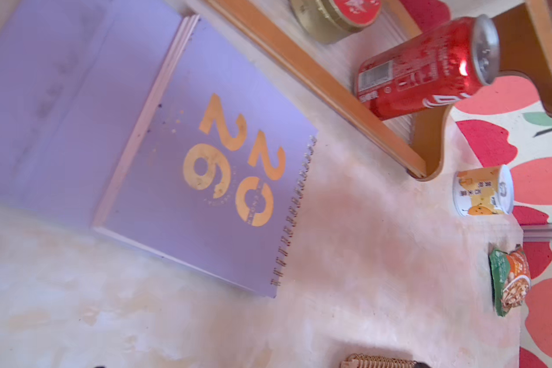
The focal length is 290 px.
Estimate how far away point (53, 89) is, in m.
0.16
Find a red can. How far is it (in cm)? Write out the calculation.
Location: (425, 70)
Edges: (414, 37), (446, 105)
Size in the image = √((446 - 414)² + (105 - 37)²) = 75 px
Physical size ≈ 6.5 cm
Depth = focal length × physical size / size in the image = 290 × 6.5 / 75 = 25.1 cm
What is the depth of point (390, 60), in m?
0.29
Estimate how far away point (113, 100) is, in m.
0.18
